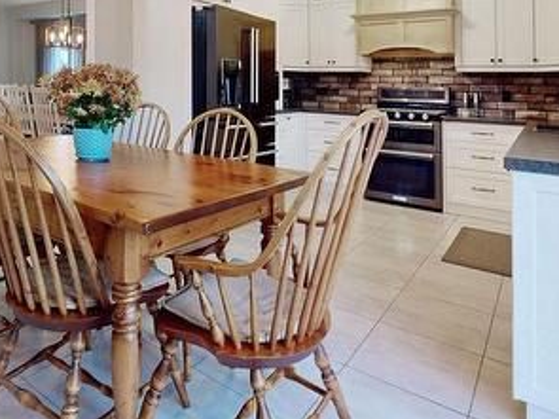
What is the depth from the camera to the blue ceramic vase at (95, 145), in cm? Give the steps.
Opposite edges: (74, 144), (113, 144)
Real span across the line of sight ≈ 15.9 cm
Span in the image = 113 - 74 = 39 px
Focal length ≈ 520 px
Depth = focal length × real span / span in the image = 520 × 15.9 / 39 = 212.0 cm
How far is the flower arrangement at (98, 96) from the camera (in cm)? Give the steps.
Opposite edges: (48, 96), (140, 96)
Real span across the line of sight ≈ 35.7 cm
Span in the image = 140 - 48 = 92 px
Depth = focal length × real span / span in the image = 520 × 35.7 / 92 = 201.8 cm
